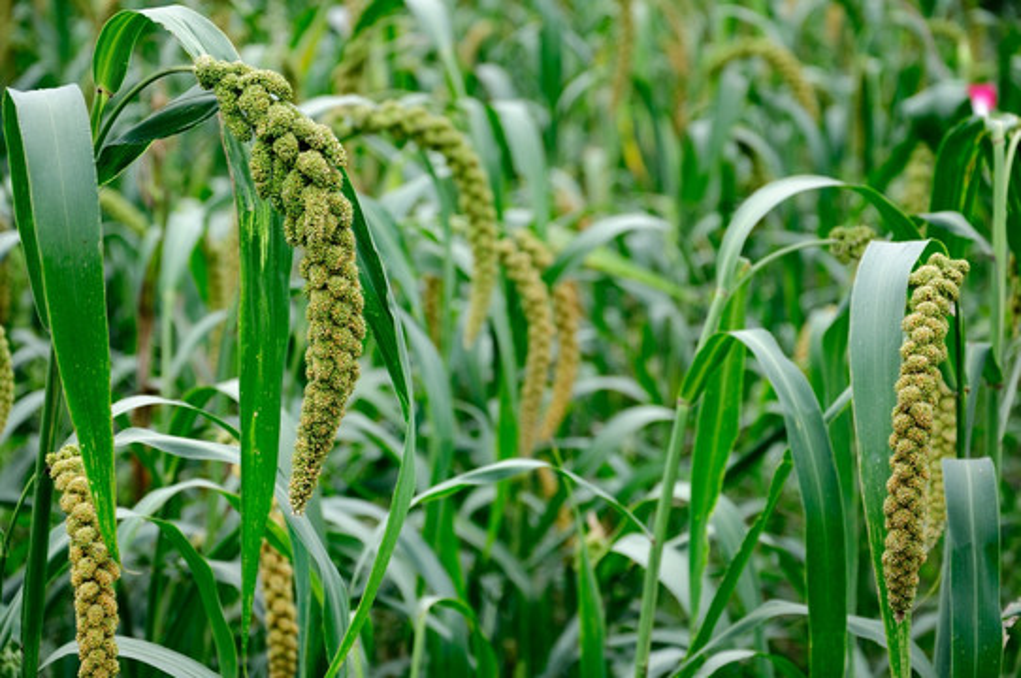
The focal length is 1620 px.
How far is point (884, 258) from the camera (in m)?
0.788
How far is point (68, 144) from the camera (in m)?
0.685
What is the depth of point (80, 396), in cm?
67.6
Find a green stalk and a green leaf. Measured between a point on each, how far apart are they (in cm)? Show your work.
Green stalk: pixel (999, 236), depth ≈ 89.6 cm
Green leaf: pixel (257, 360), depth ≈ 71.3 cm
Offset in the image plane ≈ 38.7 cm
Depth offset = 89.6 - 71.3 = 18.3 cm
Distance = √(offset in the image plane² + depth offset²) = √(38.7² + 18.3²) = 42.8 cm
